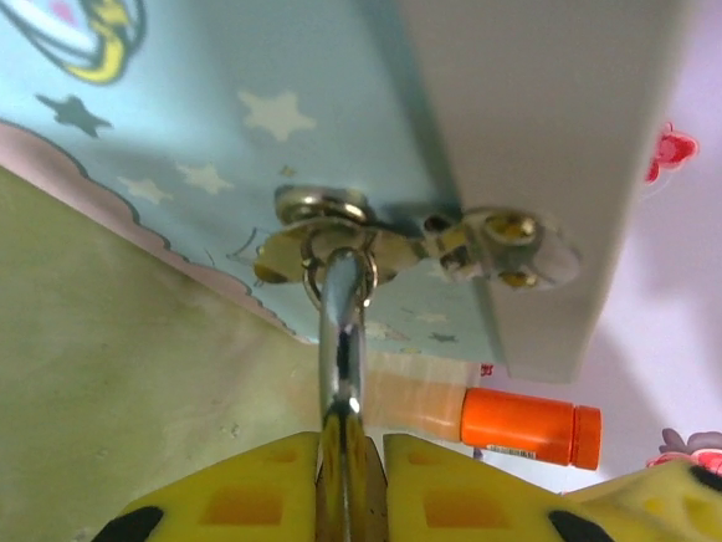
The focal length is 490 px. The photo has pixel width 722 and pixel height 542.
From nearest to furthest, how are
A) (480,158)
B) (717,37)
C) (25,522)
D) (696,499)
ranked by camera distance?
(480,158) → (25,522) → (696,499) → (717,37)

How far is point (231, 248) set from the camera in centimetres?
7.9

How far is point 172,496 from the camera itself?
2.61 inches

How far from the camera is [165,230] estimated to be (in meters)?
0.077

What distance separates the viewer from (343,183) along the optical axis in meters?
0.057

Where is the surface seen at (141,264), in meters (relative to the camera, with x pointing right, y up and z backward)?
(-0.041, 0.001, -0.089)

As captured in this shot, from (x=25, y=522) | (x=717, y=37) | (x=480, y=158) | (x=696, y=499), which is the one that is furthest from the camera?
(x=717, y=37)

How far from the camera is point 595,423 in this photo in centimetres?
39.7

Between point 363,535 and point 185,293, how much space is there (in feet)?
0.202

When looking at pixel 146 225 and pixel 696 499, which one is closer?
pixel 146 225

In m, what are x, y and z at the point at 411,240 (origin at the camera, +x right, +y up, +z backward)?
(0.007, 0.004, -0.065)

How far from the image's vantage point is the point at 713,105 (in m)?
0.528

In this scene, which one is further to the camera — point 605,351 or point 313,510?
point 605,351

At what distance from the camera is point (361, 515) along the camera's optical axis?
0.061 meters

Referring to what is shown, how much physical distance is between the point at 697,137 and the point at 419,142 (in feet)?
2.014

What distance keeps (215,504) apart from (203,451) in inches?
1.83

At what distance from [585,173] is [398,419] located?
0.716ft

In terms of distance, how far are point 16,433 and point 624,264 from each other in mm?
595

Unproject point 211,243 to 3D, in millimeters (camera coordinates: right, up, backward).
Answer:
(-24, 5, -79)

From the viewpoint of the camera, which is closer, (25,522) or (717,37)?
(25,522)

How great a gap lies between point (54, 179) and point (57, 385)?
32mm

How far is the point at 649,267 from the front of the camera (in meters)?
0.543

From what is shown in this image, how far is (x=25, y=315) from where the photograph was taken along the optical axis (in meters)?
0.070
